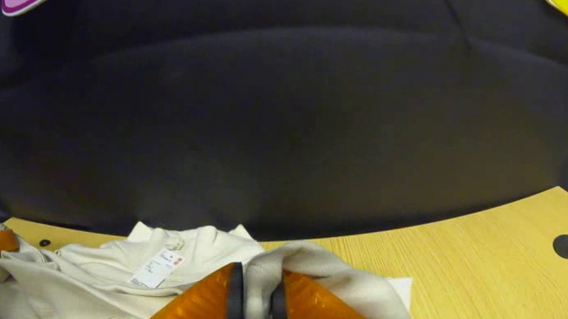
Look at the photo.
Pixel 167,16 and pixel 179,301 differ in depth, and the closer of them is pixel 179,301.
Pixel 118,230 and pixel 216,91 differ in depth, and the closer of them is pixel 216,91.
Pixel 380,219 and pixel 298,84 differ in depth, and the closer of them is pixel 298,84.
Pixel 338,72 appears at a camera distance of 17.4cm.
